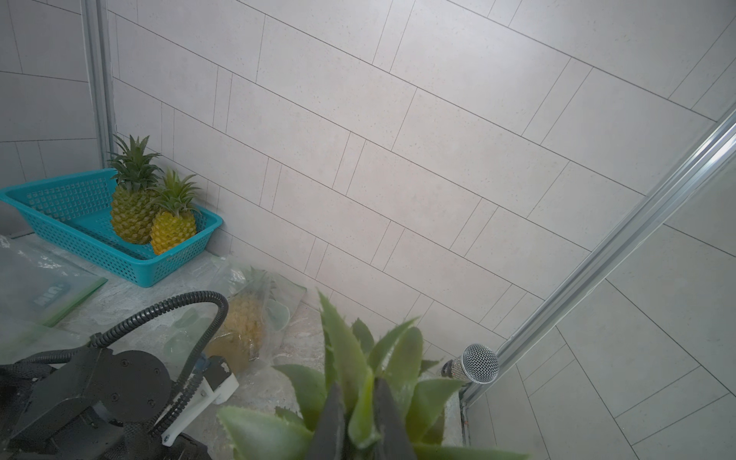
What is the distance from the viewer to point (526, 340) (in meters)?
0.602

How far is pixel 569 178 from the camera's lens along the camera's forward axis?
49.2cm

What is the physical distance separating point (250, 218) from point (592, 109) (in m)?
0.750

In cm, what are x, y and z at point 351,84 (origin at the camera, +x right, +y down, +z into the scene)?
(-1.1, -29.2, 50.8)

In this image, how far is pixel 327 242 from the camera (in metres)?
0.670

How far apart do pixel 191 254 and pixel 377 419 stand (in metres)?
0.759

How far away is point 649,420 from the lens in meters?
0.334

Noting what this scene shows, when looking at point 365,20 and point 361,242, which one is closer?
point 365,20

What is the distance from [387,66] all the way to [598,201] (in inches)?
18.45

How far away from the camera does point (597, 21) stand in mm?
397

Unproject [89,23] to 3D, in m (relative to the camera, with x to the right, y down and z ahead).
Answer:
(-0.590, -0.457, 0.573)

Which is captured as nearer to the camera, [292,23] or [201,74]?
[292,23]

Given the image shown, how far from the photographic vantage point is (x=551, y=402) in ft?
1.545

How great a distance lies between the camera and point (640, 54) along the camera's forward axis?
402 millimetres

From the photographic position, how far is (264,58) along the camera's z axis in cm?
52.9

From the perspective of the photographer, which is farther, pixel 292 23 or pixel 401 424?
pixel 292 23

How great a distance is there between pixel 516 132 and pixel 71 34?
37.65 inches
